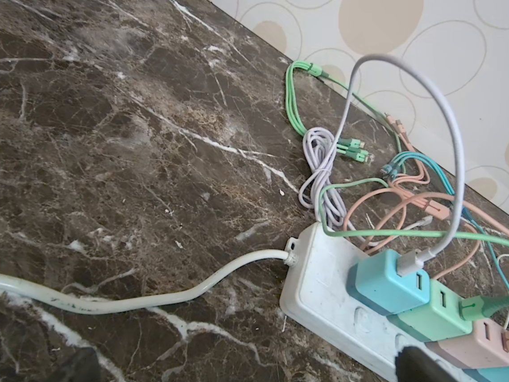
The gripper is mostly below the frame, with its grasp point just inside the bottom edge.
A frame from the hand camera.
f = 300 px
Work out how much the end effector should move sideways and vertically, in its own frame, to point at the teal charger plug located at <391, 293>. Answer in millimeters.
Right 109mm and down 70mm.
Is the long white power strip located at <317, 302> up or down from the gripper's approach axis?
Down.
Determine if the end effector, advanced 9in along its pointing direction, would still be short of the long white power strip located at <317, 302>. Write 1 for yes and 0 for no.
0
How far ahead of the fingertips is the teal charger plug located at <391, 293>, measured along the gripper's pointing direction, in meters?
0.104m.
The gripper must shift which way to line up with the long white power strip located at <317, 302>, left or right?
Right.
